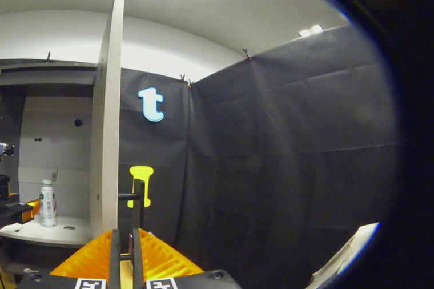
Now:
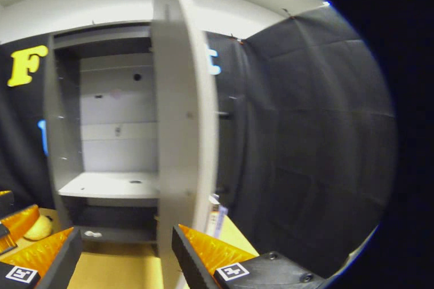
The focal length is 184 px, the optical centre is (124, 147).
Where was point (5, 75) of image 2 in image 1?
out of view
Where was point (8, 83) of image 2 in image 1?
out of view
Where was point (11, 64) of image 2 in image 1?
out of view
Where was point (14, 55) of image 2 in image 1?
out of view
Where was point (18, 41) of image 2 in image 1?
out of view
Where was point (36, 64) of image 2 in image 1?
out of view
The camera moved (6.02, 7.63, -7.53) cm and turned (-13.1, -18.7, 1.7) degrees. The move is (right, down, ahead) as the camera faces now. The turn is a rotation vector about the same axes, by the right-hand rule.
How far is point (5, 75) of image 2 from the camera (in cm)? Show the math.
Same point in image 1: out of view, so can't triangulate
Estimated depth ≈ 104.4 cm
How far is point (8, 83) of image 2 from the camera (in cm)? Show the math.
Same point in image 1: out of view, so can't triangulate
Estimated depth ≈ 104.8 cm
